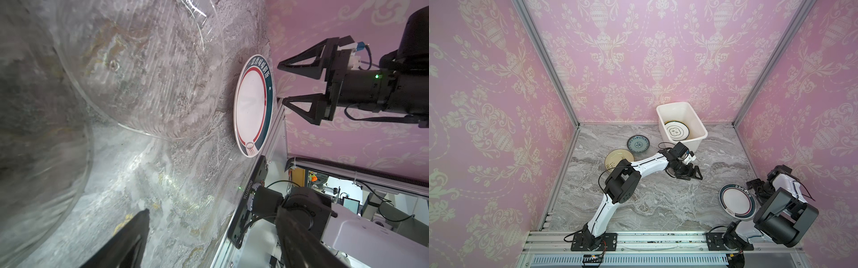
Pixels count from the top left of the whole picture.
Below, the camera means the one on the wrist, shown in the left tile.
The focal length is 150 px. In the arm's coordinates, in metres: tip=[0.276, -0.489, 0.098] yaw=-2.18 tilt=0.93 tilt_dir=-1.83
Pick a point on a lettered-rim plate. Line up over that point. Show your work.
Lettered-rim plate: at (253, 104)
Spot straight below the gripper: (142, 177)
Offset right in the picture ≈ 0.244 m
Offset up in the picture ≈ 0.062 m
Picture right, in the arm's axes = (cos(yaw), sin(yaw)) = (cos(-2.18), sin(-2.18)) = (-0.572, -0.820)
Picture up, in the arm's axes = (-sin(yaw), cos(yaw)) = (0.820, -0.572)
Move = offset right × picture right + offset up × picture up = 0.244 × (-0.572, -0.820) + 0.062 × (0.820, -0.572) = (-0.089, -0.236) m
Goal = tip + move = (0.276, -0.489) + (-0.089, -0.236) = (0.187, -0.725) m
Length of the move = √((-0.089)² + (-0.236)²) = 0.252 m
Lined up to begin with (within 0.02 m)? 0.252 ≥ 0.02, so no
